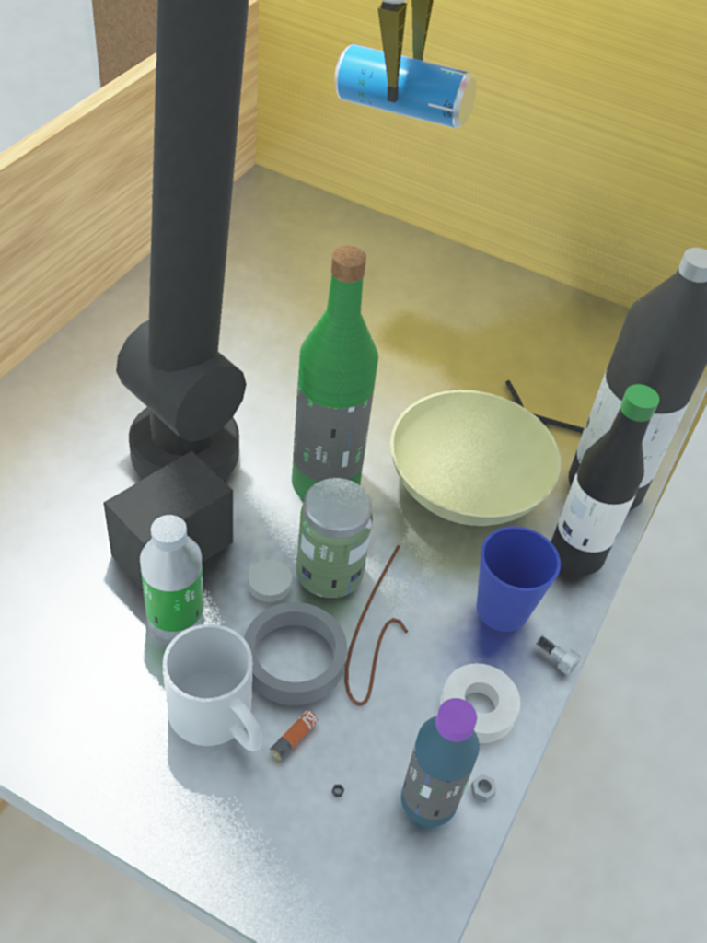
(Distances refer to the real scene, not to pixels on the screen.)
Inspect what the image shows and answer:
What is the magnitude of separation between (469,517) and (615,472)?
0.155 meters

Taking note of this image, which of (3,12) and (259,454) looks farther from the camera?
(3,12)

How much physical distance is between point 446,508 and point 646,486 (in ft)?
0.781

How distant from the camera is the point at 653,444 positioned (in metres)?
1.045

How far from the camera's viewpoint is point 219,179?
0.861 metres

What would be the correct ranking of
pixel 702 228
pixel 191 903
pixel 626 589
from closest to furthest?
pixel 191 903 → pixel 702 228 → pixel 626 589

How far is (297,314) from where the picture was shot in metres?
1.300

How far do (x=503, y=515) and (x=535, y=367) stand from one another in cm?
30.6

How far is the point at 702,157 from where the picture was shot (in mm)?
1189

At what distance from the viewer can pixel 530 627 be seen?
1.017m

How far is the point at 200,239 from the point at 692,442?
175.0cm

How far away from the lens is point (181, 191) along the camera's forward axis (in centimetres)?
85.8

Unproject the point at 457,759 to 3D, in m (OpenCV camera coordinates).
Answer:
(0.081, 0.222, 0.790)

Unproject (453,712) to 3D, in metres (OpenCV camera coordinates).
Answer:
(0.076, 0.183, 0.780)

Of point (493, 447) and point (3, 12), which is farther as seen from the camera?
point (3, 12)

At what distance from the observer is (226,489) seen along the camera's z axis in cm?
98.9

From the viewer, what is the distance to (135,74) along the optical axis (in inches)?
46.57

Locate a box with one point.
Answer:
(172, 496)
